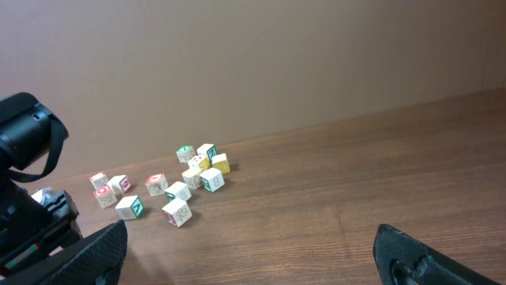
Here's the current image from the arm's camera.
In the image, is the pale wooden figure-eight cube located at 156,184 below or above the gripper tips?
Above.
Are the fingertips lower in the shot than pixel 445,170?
Yes.
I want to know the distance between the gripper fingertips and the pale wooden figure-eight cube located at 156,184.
About 44.3cm.
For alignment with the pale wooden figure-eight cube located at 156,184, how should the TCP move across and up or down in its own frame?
Left by 18.4cm; down by 21.0cm.
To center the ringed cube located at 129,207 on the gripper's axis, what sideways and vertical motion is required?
Left by 21.0cm; down by 21.2cm.
